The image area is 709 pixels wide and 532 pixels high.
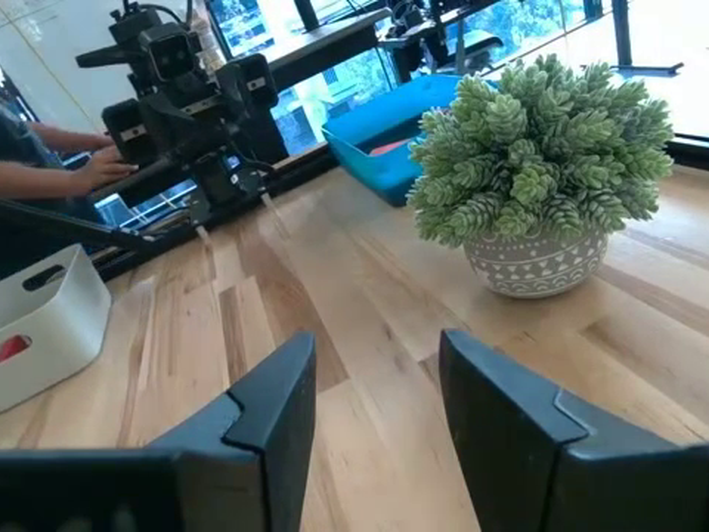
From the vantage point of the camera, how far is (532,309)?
0.325 m

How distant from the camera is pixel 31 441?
0.416 metres

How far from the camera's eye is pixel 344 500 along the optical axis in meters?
0.255

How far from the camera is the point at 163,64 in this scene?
50.7 centimetres

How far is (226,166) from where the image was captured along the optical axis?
0.705 m

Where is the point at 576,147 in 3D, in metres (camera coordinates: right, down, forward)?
(0.120, -0.064, 0.262)

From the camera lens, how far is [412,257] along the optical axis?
0.437 m

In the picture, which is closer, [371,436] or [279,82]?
[371,436]

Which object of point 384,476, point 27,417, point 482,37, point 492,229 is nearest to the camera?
point 384,476

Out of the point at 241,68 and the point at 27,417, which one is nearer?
the point at 27,417

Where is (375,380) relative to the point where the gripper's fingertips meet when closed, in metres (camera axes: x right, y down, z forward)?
(0.008, 0.058, 0.213)

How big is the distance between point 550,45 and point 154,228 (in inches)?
148.99

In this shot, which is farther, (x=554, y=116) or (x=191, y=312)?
(x=191, y=312)

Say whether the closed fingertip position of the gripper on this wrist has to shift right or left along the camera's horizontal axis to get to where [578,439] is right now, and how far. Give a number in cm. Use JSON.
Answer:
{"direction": "right", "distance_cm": 2.2}

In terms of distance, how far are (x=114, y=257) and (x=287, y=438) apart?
2.460 feet

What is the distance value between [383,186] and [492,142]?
0.794 feet

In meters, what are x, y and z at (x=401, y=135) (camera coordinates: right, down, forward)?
(0.071, -0.203, 0.745)

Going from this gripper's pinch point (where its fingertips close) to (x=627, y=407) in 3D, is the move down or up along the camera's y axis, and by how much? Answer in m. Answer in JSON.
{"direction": "down", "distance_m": 0.052}

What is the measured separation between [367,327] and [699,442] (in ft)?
0.713

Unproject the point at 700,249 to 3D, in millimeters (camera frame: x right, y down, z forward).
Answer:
(222, -11, 314)

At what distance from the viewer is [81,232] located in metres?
0.665

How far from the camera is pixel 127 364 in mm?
469

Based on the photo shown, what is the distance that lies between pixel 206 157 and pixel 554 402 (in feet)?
2.193

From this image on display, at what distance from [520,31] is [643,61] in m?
0.930

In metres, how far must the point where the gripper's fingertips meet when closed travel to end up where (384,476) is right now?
0.177

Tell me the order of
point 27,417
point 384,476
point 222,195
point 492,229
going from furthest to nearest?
point 222,195, point 27,417, point 492,229, point 384,476

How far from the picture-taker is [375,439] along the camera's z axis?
28.1 centimetres
